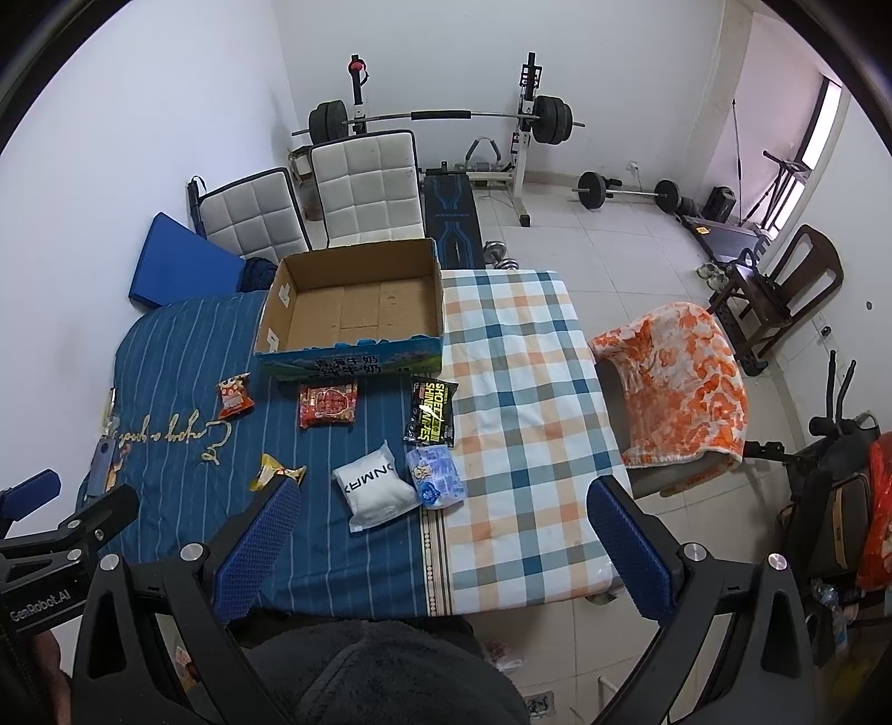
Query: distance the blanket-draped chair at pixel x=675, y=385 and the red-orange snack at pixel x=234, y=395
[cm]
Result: 90.3
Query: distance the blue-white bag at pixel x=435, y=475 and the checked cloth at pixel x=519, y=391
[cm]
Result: 22.3
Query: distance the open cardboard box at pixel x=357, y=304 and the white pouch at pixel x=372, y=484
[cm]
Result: 39.4
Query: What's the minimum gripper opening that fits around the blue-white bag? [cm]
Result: 6.7
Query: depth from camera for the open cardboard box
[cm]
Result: 70.8
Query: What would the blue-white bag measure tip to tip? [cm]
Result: 9.7
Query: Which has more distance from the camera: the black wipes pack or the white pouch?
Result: black wipes pack
